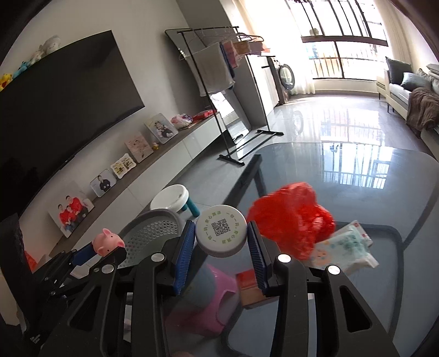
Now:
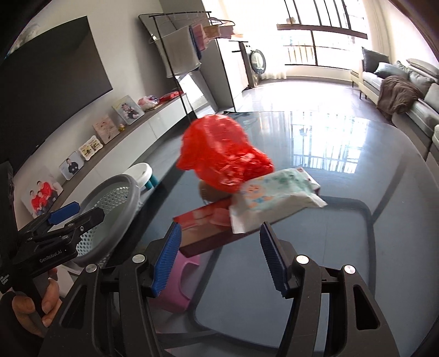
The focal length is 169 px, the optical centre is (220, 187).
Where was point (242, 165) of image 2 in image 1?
[314, 233]
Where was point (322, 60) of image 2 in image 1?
[348, 73]
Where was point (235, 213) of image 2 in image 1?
hidden
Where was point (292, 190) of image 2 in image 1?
[355, 257]
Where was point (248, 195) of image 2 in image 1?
[316, 261]
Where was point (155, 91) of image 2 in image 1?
[187, 109]
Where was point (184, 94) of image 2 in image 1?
[218, 112]
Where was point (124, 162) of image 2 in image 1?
[159, 181]
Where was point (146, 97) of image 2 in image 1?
[179, 115]
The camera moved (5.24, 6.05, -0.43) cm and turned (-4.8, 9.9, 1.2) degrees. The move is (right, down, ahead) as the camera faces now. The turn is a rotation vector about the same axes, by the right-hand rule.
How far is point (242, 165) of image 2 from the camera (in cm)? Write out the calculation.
In image 1: (314, 233)
Lens distortion: too large to triangulate
Estimated depth ~ 18.9 cm
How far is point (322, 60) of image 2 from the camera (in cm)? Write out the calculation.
In image 1: (348, 73)
Lens distortion: too large to triangulate
Estimated depth ~ 203.1 cm
